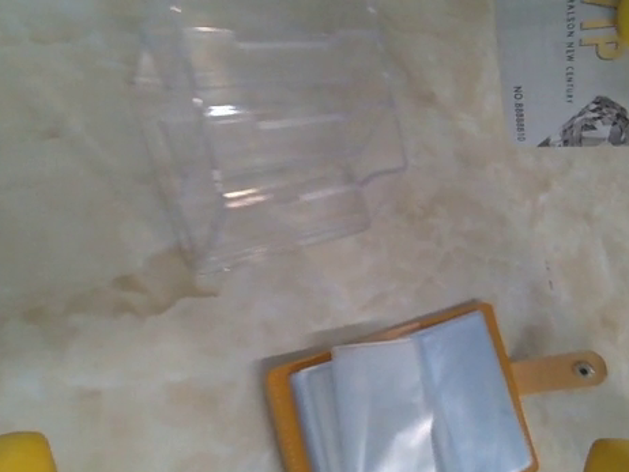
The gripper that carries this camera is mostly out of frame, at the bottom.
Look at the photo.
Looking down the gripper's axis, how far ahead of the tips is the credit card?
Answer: roughly 4.3 inches
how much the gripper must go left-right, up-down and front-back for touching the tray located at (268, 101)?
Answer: 1.0 inches left, then 1.1 inches up, then 8.8 inches forward
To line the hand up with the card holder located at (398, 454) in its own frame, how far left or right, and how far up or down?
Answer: 1.6 inches right, then 4.9 inches down
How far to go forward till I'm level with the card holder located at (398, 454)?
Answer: roughly 4.9 inches
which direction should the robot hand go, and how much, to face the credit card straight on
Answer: 3.3 inches right, then 2.3 inches up
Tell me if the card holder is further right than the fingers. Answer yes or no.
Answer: yes
